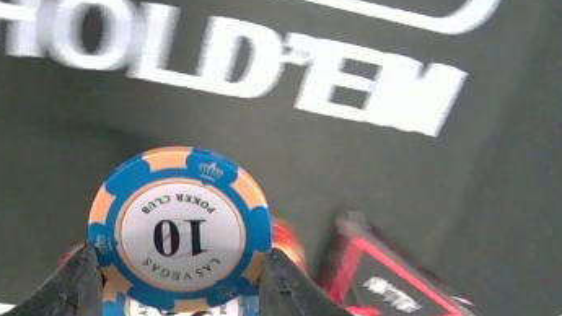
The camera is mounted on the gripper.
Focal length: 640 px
* **width (the blue-and-white chip @ (181, 222)) (inches):** 1.6
